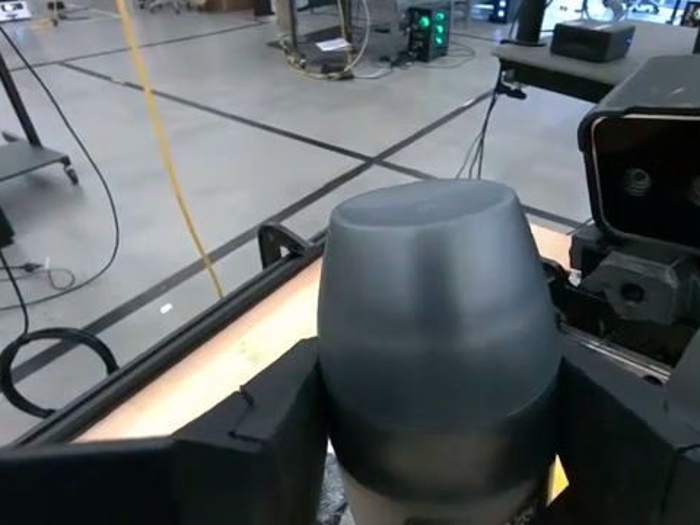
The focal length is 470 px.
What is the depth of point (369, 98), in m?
3.686
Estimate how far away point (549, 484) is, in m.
0.093
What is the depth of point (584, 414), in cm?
8.5
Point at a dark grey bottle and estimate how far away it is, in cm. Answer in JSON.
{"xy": [441, 355], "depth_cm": 7.6}
